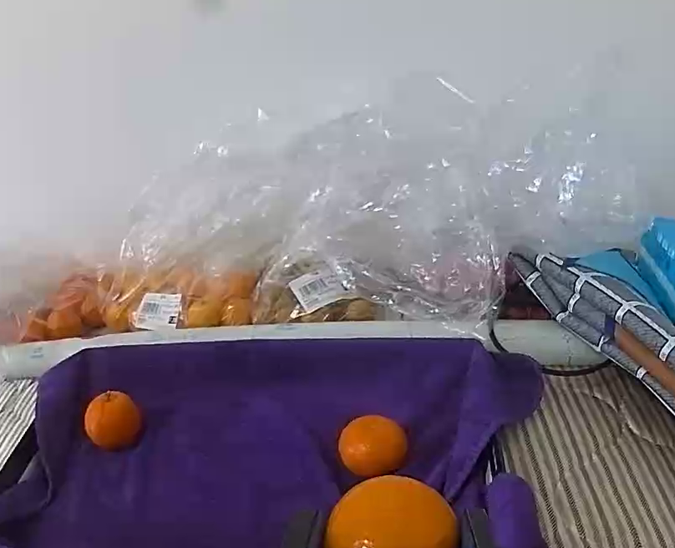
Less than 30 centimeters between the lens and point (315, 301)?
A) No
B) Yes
A
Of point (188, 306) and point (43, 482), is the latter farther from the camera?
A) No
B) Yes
A
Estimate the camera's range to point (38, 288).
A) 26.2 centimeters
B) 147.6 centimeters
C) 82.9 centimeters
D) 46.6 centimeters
D
